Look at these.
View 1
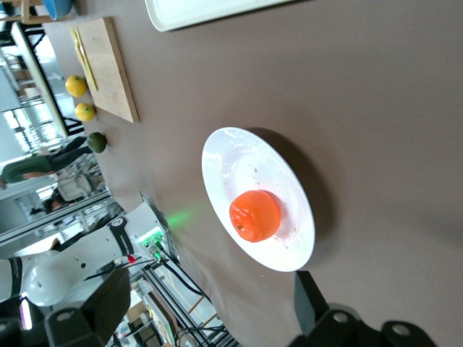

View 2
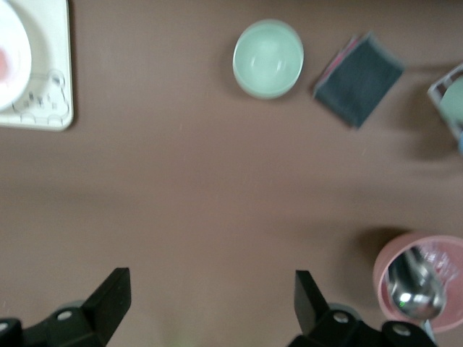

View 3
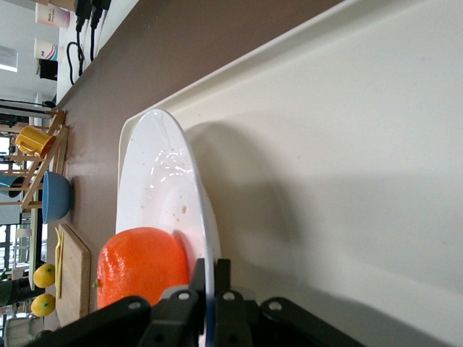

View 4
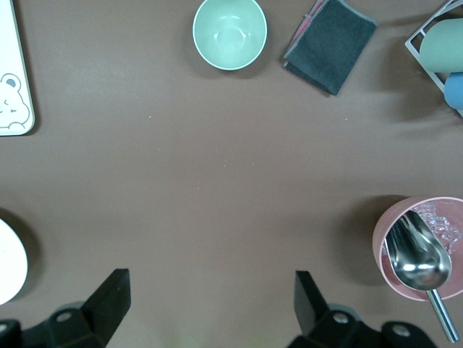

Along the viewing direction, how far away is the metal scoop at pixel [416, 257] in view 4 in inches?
about 19.7 in
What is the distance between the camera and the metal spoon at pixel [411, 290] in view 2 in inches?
about 21.1 in
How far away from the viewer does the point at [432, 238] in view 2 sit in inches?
about 19.8 in
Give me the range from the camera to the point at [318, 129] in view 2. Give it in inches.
about 21.7 in
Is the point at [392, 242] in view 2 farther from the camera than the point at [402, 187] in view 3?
yes
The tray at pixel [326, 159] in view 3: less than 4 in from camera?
no
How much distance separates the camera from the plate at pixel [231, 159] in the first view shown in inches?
about 16.4 in
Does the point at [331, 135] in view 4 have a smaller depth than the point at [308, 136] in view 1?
no
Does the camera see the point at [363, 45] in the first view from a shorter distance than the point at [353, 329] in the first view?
no
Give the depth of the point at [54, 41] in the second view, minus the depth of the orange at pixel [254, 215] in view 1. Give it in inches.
6.6 in
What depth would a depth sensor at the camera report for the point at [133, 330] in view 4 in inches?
about 24.3 in
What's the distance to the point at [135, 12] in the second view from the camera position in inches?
about 20.4 in
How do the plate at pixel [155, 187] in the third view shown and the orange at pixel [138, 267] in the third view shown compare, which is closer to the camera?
the orange
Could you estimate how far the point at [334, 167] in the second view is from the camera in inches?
about 22.2 in
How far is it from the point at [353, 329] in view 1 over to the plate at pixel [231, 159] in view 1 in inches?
about 13.1 in
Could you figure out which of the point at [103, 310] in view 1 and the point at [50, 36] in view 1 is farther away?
the point at [50, 36] in view 1
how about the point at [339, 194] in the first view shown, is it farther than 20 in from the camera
no
